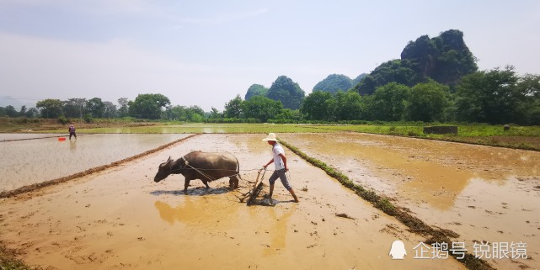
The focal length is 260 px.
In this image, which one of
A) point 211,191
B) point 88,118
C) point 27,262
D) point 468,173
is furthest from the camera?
point 88,118

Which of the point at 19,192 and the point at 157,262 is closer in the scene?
the point at 157,262

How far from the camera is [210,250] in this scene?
184 inches

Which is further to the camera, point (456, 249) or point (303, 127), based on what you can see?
point (303, 127)

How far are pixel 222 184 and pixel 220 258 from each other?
4991 mm

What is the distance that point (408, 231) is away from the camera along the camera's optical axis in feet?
17.8

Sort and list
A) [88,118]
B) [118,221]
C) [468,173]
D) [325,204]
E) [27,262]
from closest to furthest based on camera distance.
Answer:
[27,262]
[118,221]
[325,204]
[468,173]
[88,118]

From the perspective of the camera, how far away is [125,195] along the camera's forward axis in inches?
315

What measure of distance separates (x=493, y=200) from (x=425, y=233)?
372 cm

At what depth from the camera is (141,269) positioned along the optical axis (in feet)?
13.4

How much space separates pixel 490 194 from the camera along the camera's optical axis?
25.6 feet

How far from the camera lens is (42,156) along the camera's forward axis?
15234mm

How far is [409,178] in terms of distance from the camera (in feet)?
32.4

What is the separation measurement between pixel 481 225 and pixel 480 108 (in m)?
43.6

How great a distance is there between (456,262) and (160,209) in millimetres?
6496

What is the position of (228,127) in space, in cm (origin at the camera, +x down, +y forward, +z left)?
(-151, 5128, 822)

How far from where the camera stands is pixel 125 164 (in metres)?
13.2

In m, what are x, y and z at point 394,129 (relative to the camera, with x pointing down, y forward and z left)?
(-0.75, 32.88, -15.92)

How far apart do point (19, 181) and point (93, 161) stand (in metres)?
4.48

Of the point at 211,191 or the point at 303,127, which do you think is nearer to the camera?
the point at 211,191

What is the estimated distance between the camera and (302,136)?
30.0 meters

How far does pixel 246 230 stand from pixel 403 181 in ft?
22.2

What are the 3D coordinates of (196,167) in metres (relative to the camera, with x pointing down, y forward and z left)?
(1.07, 8.39, 2.39)
